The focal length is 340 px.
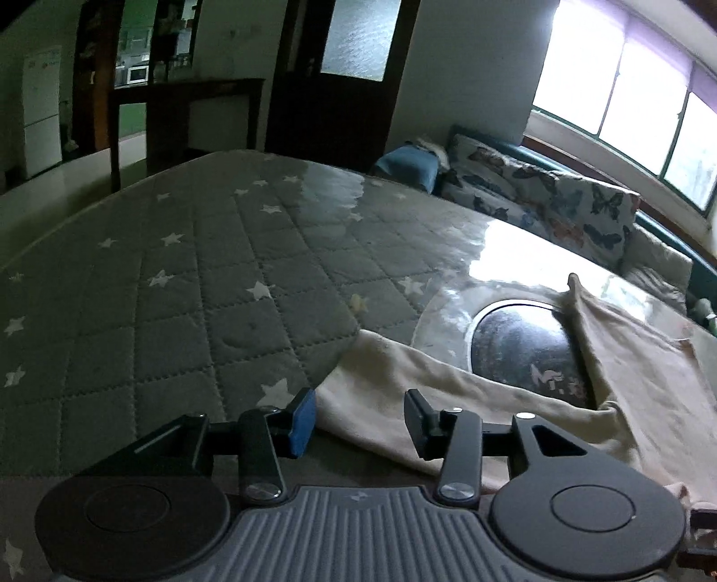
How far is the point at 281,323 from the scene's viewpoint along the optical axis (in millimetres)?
230

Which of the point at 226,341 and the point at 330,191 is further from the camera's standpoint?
the point at 330,191

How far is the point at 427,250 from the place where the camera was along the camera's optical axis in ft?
1.183

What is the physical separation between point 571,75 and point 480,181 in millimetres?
1516

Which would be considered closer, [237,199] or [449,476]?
[449,476]

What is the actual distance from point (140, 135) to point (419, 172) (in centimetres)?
348.2

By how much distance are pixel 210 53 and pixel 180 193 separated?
7.785ft

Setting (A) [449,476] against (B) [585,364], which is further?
(B) [585,364]

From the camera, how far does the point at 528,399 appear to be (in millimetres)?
214

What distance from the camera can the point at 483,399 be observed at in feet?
0.693

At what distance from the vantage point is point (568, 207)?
56.24 inches

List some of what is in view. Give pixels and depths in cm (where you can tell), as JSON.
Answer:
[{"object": "round dark glass inset", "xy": [524, 349]}, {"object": "butterfly-print sofa", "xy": [559, 206], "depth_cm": 144.2}, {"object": "star-patterned quilted table cover", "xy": [179, 291], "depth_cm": 23.2}]

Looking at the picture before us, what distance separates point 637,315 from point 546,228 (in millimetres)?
1277

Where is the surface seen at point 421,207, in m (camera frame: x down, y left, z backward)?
(-0.159, -0.088, -0.465)

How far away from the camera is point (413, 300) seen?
28.4 cm

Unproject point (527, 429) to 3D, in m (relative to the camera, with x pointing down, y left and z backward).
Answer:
(0.032, -0.047, -0.082)

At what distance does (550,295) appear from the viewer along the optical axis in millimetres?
352

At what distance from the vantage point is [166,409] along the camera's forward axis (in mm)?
159
